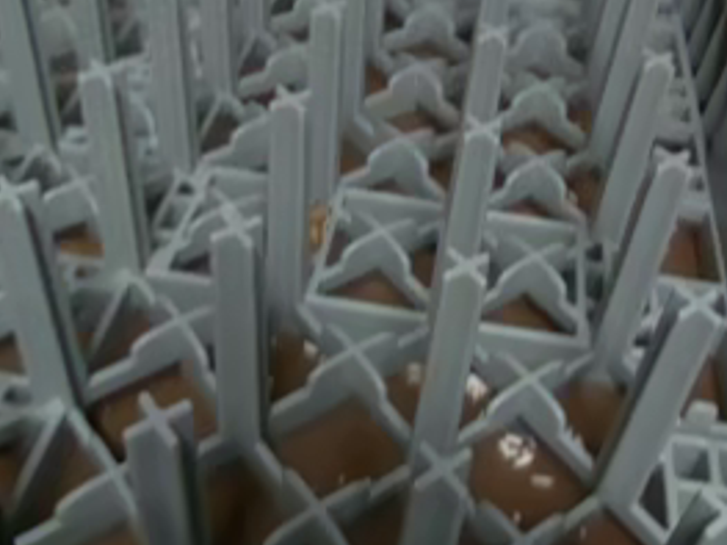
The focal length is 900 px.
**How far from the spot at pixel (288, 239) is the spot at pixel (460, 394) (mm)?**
77 millimetres

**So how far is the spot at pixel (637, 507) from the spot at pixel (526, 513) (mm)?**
31 millimetres

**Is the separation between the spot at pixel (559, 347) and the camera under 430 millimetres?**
Yes

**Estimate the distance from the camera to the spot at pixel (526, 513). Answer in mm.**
260 millimetres

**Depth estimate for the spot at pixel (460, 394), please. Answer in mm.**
230 millimetres

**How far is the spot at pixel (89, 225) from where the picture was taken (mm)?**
328 millimetres

